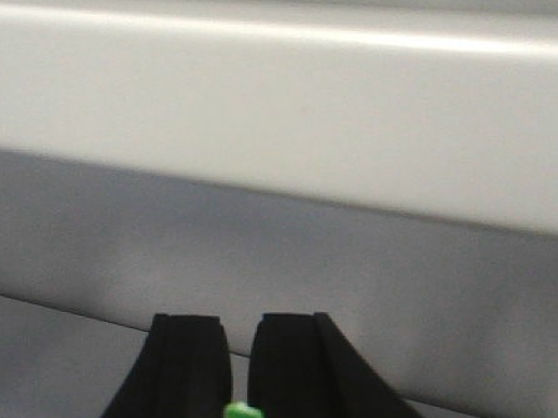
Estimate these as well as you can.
Say the depth of point 195,407.
(A) 8.6 cm (B) 4.6 cm
A

How far is point 282,85 away from point 36,218?
(A) 10.3 cm (B) 48.0 cm (C) 22.2 cm (D) 4.8 cm
B

From where this photo was taken, how far away is point 280,23?
(A) 3.8 cm (B) 7.8 cm (C) 16.2 cm
B

Point 36,218 — depth?
(A) 51.3 cm (B) 30.3 cm
A

Estimate depth: point 282,285.
(A) 26.3 cm (B) 45.6 cm
B

More than 3 cm between the camera and point 282,85?
(A) Yes (B) No
A

From point 195,407, how far is point 84,120?
(A) 4.3 cm (B) 1.6 cm (C) 7.0 cm (D) 2.7 cm
A

Depth of point 190,86 from the viewer?
(A) 8.2 cm (B) 1.9 cm (C) 4.0 cm (D) 0.9 cm
A

